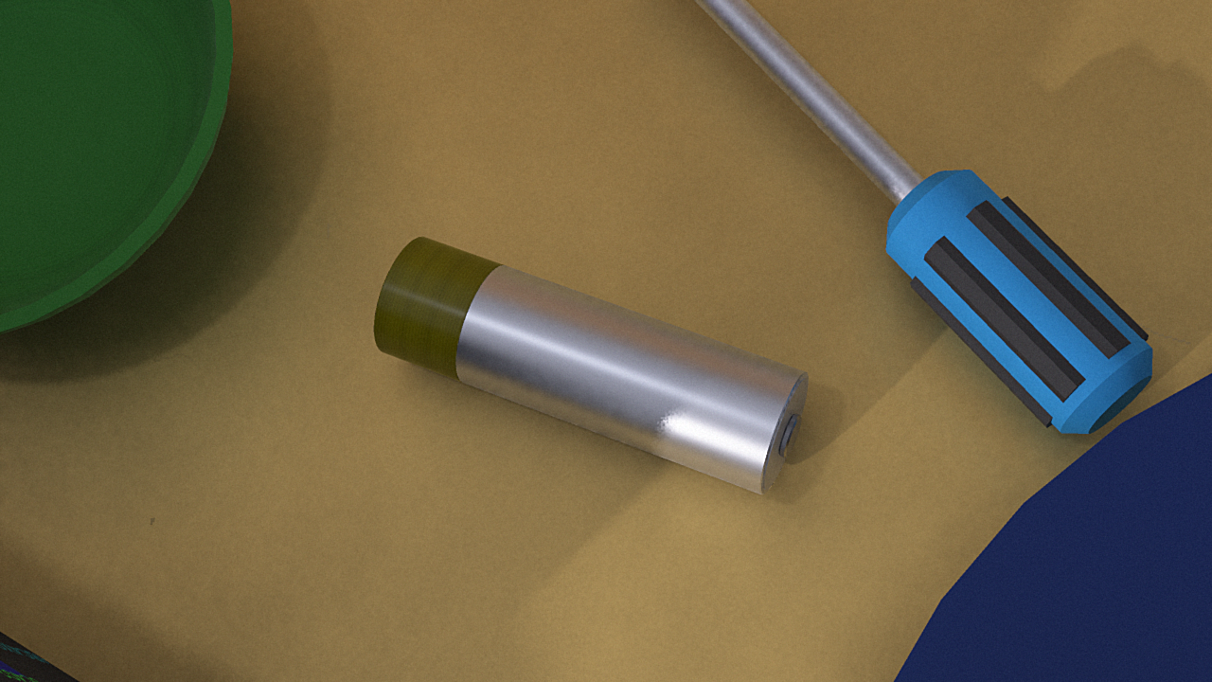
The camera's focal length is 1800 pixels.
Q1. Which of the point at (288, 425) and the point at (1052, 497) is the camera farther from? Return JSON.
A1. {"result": "point at (288, 425)"}

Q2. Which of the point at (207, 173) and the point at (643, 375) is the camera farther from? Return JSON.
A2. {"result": "point at (207, 173)"}

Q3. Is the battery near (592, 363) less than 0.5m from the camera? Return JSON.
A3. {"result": true}

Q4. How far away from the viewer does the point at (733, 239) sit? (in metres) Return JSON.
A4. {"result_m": 0.313}

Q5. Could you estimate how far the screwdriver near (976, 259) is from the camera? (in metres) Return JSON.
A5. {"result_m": 0.284}

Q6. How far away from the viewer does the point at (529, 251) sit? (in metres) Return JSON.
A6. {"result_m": 0.318}

